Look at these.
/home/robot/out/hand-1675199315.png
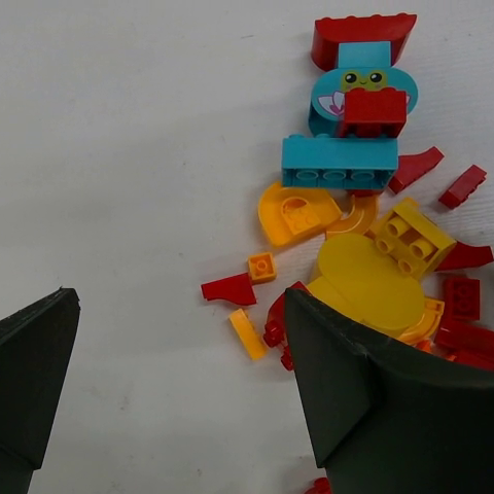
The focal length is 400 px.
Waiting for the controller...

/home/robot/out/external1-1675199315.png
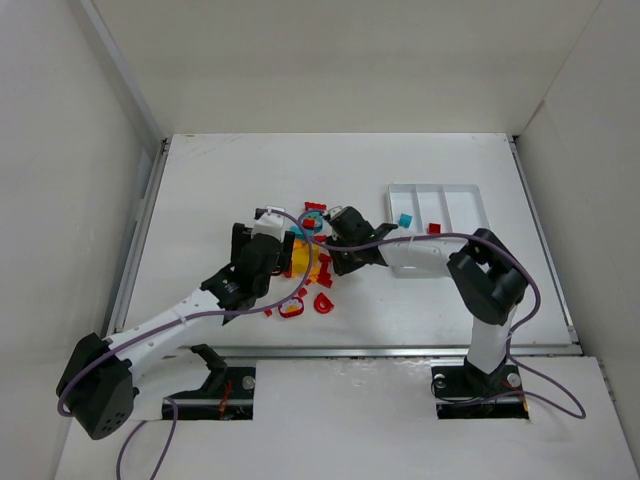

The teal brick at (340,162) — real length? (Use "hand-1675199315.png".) 0.063 m
